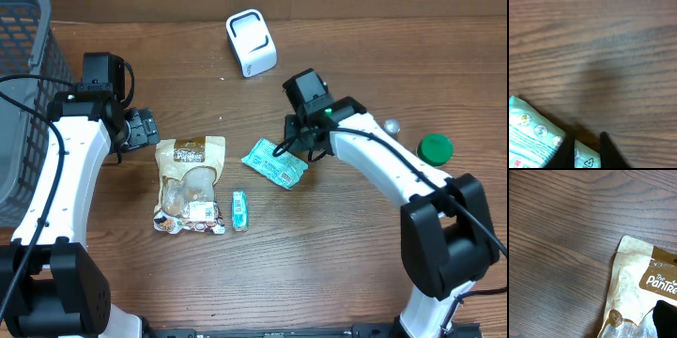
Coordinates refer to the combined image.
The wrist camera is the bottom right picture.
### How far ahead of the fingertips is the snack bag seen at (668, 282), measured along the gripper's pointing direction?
Something like 94 millimetres.

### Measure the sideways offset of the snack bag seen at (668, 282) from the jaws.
Roughly 125 millimetres to the right for the snack bag seen at (668, 282).

